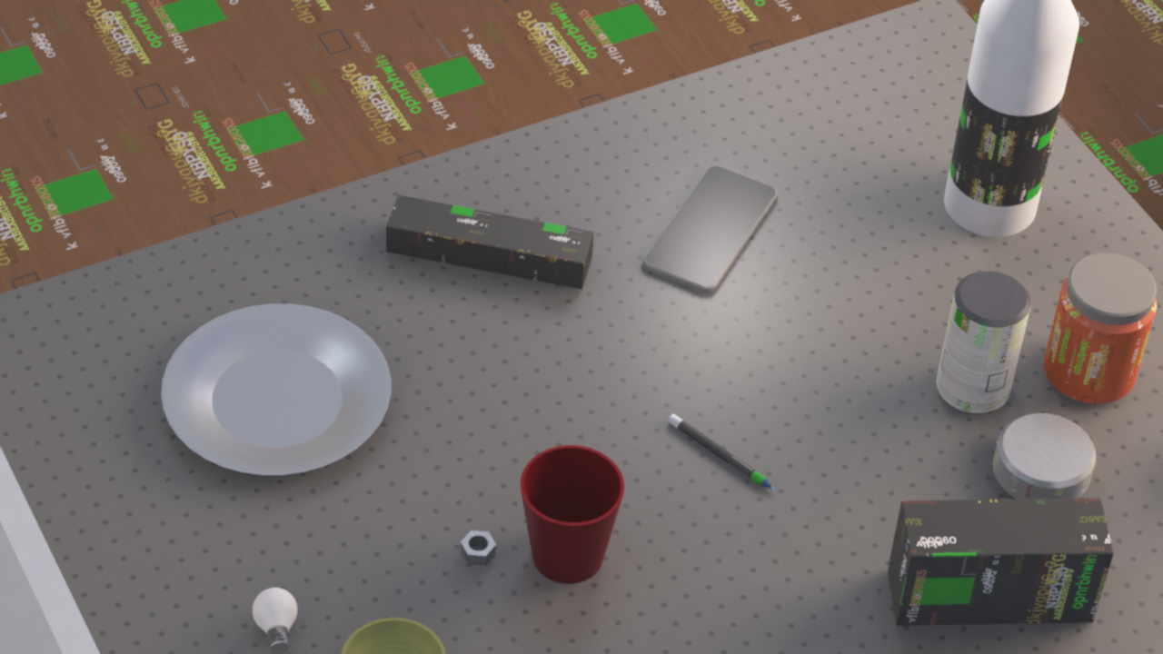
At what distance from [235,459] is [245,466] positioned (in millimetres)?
14

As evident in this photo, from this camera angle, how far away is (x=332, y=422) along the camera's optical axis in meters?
2.410

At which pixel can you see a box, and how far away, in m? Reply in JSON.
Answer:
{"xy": [998, 561], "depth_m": 2.234}

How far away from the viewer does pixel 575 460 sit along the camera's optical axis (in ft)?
7.523

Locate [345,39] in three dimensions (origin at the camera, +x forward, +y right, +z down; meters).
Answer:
(4.013, -0.342, -0.417)

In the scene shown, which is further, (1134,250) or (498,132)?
(498,132)

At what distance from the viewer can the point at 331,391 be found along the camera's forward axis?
2.434 metres

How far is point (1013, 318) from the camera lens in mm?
2368

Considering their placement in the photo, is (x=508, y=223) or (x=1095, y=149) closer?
(x=508, y=223)

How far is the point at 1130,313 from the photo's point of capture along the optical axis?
238.3cm

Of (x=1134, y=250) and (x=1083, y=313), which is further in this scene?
(x=1134, y=250)

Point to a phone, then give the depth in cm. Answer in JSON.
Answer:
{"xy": [710, 229], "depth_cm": 258.5}

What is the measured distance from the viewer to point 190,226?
3743 mm

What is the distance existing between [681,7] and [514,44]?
0.863 feet

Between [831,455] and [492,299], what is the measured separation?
1.137ft

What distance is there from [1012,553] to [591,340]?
46.3 cm

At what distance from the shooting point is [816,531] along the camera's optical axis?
7.728ft

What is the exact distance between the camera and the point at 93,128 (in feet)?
12.678

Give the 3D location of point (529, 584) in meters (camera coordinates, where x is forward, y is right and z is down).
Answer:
(2.304, -0.043, 0.214)
